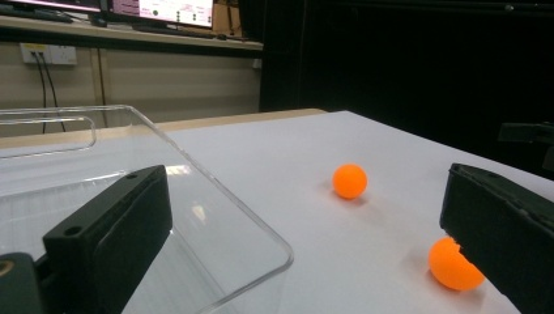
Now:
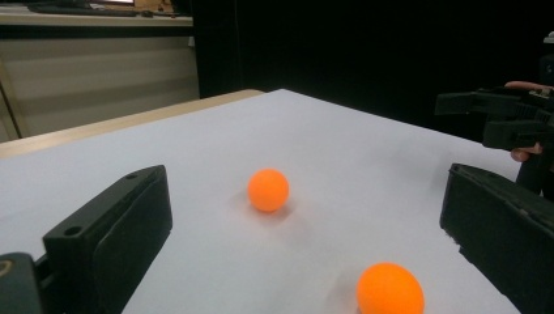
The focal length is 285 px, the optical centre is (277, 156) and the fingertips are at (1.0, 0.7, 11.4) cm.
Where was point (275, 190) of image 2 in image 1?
[356, 181]
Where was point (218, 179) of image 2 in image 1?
[303, 171]
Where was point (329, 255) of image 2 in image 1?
[401, 235]
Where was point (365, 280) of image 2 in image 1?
[434, 250]
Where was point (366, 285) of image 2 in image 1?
[436, 254]
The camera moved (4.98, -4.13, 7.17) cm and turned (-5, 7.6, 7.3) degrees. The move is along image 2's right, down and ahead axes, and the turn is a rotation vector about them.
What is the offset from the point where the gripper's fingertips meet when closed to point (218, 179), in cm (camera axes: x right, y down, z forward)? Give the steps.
Match in image 1: (303, 171)
Lens distortion: small
With the camera's turn undone = (303, 171) rotated by (5, -7.6, -7.3) degrees = (265, 145)
Disparity in x = 265 − 218 = 47 px
Pixels from centre = 265 − 277 = -12 px
Depth = (focal length × move right − pixels from centre × move ahead) / disparity = (285 × 4.98 − (-12) × 7.17) / 47 = (1419.3 − (-86.04)) / 47 = 1505.34 / 47 = 32.0 cm
Right of the camera = (x − centre x) × depth / focal length = (218 − 277) × 32.0 / 285 = -6.6 cm
Down from the camera = (y − centre y) × depth / focal length = (179 − 156) × 32.0 / 285 = 2.6 cm
Offset = (right, down, depth) − fingertips = (-6.6, 2.6, 32.0) − (1.0, 0.7, 11.4) = (-7.6, 1.9, 20.6) cm
Between the fingers? no
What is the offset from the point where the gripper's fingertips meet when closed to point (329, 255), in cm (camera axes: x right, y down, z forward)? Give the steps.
Match in image 1: (401, 235)
Lens distortion: small
With the camera's turn undone = (401, 235) rotated by (5, -7.6, -7.3) degrees = (363, 193)
Disparity in y = 193 − 255 = -62 px
Pixels from centre = 193 − 156 = 37 px
Depth = (focal length × move down − pixels from centre × move ahead) / disparity = (285 × (-4.13) − 37 × 7.17) / (-62) = (-1177.05 − 265.29) / (-62) = -1442.34 / (-62) = 23.3 cm
Right of the camera = (x − centre x) × depth / focal length = (329 − 277) × 23.3 / 285 = 4.3 cm
Down from the camera = (y − centre y) × depth / focal length = (255 − 156) × 23.3 / 285 = 8.1 cm
Offset = (right, down, depth) − fingertips = (4.3, 8.1, 23.3) − (1.0, 0.7, 11.4) = (3.3, 7.4, 11.9) cm
Between the fingers? no
